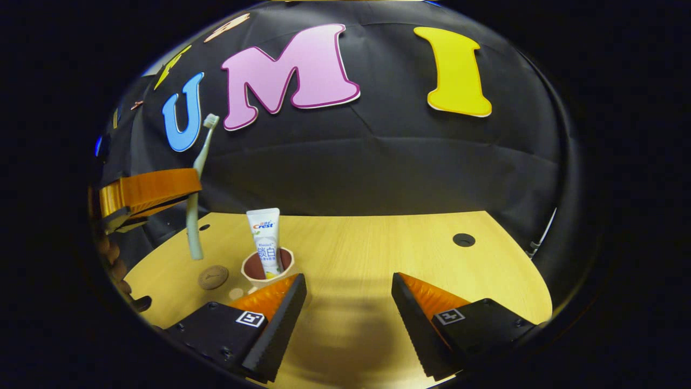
(1) How much more depth does the desk seen at (378, 248) have than the cup seen at (253, 269)?
Solution: approx. 152 mm
(2) What's the range from the camera to pixel (270, 107)?
Solution: approx. 337 mm
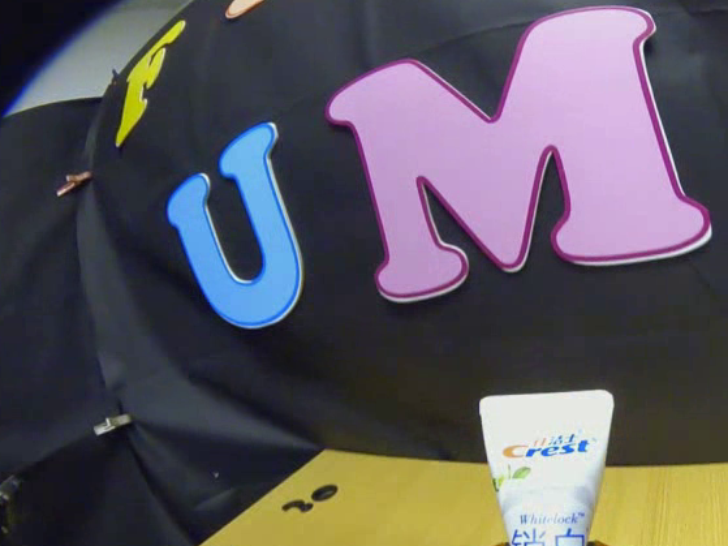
(3) How much more depth does pixel (186, 382) have than the toothpaste seen at (546, 490)?
Solution: approx. 737 mm
(4) What's the range from the camera to pixel (305, 86)?
Solution: approx. 511 mm
